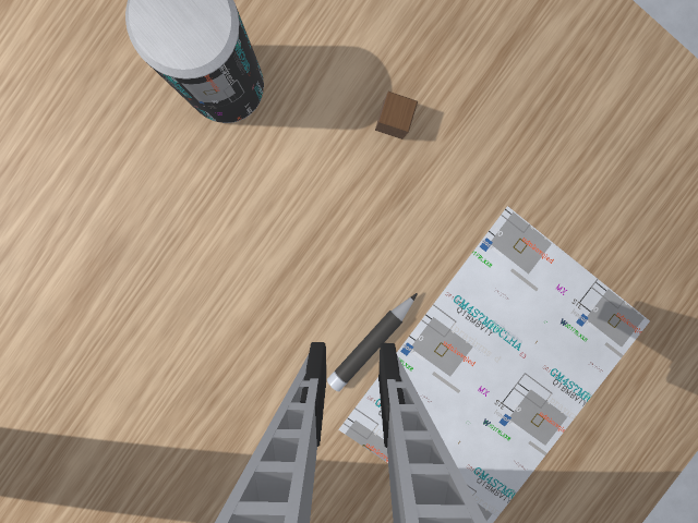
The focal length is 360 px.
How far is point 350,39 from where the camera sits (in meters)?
0.351

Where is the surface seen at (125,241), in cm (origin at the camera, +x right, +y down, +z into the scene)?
(-21.9, -2.0, 35.2)

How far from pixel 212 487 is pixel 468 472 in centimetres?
27.8

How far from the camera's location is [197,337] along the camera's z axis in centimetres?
36.5

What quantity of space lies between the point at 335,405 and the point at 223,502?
0.158 metres

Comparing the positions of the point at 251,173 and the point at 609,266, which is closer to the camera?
the point at 251,173

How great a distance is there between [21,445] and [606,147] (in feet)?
2.216

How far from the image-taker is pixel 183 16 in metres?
0.237

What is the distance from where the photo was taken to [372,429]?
38.6cm

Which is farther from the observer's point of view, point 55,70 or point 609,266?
point 609,266

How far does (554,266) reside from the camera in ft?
1.262

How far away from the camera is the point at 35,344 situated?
0.355 metres

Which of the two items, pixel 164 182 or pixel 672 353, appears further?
pixel 672 353

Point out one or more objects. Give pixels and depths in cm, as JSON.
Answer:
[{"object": "block", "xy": [396, 116], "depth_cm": 33.1}, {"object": "can", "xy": [199, 53], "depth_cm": 24.0}, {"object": "marker", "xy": [369, 345], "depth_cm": 36.0}]

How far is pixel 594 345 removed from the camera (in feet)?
1.298

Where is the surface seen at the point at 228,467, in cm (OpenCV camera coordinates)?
(-12.7, 21.8, 37.9)

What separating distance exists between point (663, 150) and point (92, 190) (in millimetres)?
586

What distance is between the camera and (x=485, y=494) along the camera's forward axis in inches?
15.81
